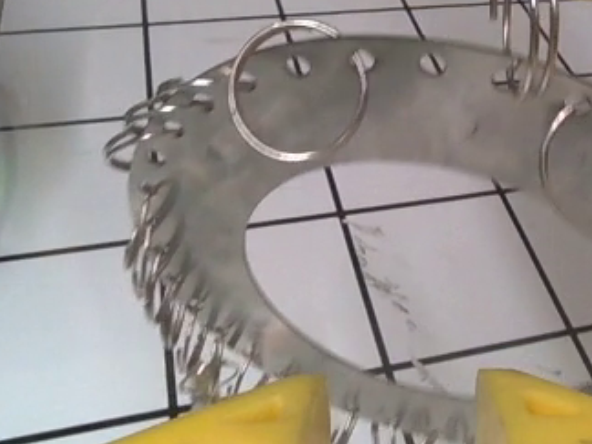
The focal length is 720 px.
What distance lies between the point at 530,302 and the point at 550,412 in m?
0.32

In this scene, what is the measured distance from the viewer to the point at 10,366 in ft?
1.16

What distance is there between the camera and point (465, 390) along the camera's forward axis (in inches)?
13.66

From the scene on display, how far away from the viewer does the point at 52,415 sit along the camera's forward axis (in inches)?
13.35

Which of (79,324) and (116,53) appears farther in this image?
(116,53)

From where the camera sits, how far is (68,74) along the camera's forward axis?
0.49 m

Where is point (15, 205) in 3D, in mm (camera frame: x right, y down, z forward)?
(-152, -10, 416)

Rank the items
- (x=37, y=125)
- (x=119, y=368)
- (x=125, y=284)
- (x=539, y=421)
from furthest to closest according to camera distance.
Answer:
(x=37, y=125) → (x=125, y=284) → (x=119, y=368) → (x=539, y=421)

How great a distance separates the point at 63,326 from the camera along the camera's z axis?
1.206ft

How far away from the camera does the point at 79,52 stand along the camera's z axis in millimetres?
506

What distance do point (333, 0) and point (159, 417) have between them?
0.35 metres

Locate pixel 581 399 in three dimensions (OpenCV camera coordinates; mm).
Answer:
(32, 20, 79)

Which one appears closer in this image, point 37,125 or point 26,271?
point 26,271

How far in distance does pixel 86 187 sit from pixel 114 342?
0.10 metres

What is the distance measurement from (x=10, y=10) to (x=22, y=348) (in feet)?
0.94

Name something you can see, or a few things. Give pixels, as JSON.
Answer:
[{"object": "keyring", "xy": [426, 92]}]

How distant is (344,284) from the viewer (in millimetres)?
386

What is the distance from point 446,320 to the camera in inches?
14.62
